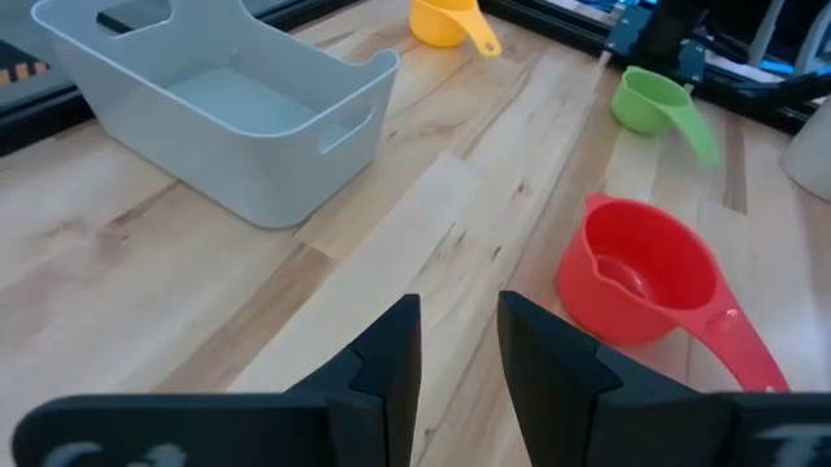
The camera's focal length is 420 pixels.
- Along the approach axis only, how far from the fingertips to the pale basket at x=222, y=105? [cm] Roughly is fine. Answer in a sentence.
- The pale basket at x=222, y=105 lies ahead of the gripper tips, along the gripper axis, by 27 cm.
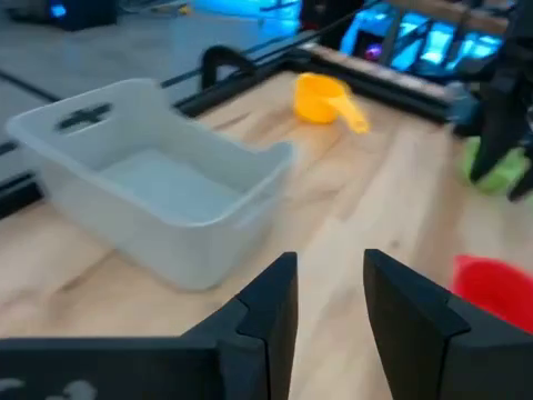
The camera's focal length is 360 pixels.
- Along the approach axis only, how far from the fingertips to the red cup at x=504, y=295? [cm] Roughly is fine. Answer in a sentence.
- The red cup at x=504, y=295 lies ahead of the gripper tips, along the gripper axis, by 15 cm.
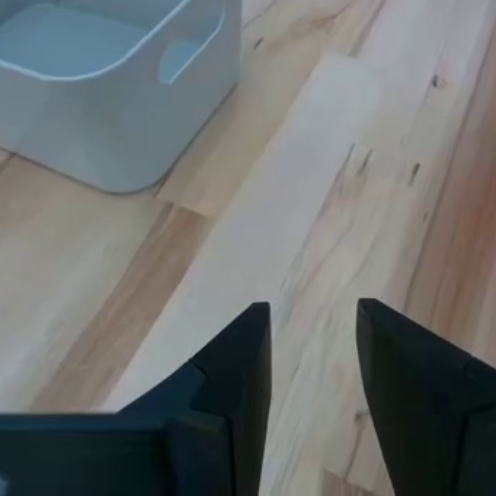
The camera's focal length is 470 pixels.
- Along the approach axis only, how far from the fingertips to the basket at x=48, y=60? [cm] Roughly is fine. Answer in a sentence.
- The basket at x=48, y=60 lies ahead of the gripper tips, along the gripper axis, by 23 cm.
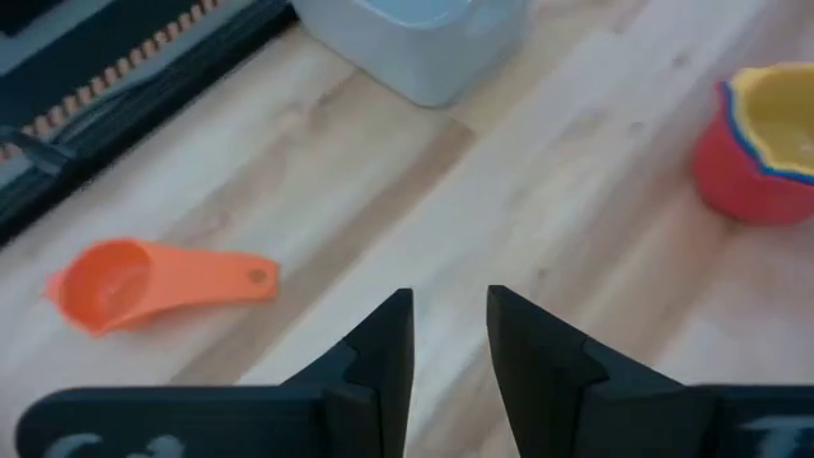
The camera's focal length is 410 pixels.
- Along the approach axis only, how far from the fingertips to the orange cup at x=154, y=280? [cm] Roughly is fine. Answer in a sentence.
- The orange cup at x=154, y=280 lies ahead of the gripper tips, along the gripper axis, by 14 cm.
